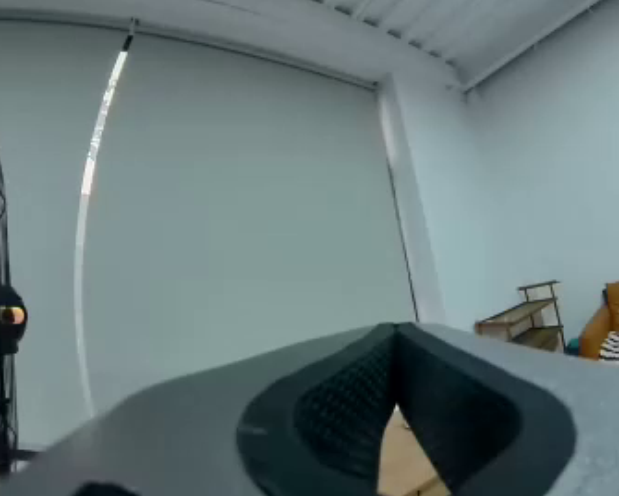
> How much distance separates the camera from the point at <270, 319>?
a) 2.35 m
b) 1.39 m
b) 1.39 m
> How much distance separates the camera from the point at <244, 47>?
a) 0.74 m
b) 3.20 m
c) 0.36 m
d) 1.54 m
d) 1.54 m
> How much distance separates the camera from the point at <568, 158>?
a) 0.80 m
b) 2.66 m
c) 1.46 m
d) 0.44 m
c) 1.46 m
